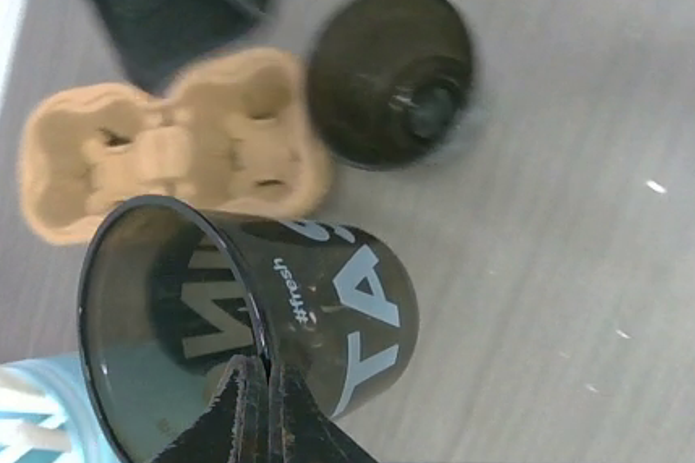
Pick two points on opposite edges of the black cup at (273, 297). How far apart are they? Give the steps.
True size ≈ 11.0 cm
Edges: (81, 346), (403, 265)
Size in the image = √((403 - 81)² + (346 - 265)²) = 332 px
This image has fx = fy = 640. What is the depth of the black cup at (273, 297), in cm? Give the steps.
Distance = focal length · true size / size in the image = 640 · 11.0 / 332 = 21.2 cm
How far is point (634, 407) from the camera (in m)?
0.345
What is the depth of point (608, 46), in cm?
34.0
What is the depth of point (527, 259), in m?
0.366
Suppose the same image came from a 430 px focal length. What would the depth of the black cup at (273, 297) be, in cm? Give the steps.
Distance = focal length · true size / size in the image = 430 · 11.0 / 332 = 14.2 cm
